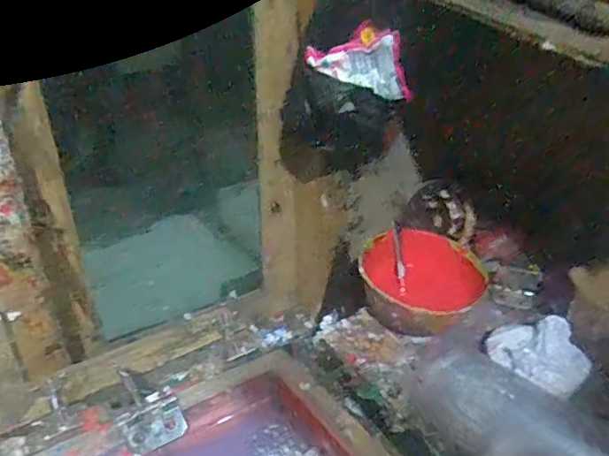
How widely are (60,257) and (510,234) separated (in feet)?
2.021

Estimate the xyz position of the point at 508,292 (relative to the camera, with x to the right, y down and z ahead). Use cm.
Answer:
(29.9, 9.5, 79.6)

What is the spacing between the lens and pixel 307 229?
0.871 metres

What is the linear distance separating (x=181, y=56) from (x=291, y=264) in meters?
0.368

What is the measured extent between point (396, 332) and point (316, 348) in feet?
0.355

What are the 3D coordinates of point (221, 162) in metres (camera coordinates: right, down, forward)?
(-0.132, -0.105, 0.863)

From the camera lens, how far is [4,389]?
641mm

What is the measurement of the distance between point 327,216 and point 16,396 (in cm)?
48.3

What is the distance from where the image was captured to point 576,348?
25.18 inches

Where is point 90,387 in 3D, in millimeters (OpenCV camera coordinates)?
(-258, 193, 655)

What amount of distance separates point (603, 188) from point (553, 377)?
0.746 ft

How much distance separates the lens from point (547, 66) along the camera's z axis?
0.607 metres

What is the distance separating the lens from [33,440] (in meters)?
0.546

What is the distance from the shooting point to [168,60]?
2.648ft

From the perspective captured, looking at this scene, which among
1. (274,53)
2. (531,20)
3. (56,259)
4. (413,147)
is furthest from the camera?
(413,147)

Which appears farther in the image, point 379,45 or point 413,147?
point 413,147

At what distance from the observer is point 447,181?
2.724 ft

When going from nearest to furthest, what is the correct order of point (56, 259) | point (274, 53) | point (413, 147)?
point (56, 259) → point (274, 53) → point (413, 147)

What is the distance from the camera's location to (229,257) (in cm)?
91.5

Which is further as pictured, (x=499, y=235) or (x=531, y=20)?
(x=499, y=235)

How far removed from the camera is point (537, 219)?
29.34 inches

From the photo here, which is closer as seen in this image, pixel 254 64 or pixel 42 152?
pixel 42 152

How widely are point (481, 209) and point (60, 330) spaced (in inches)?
23.84
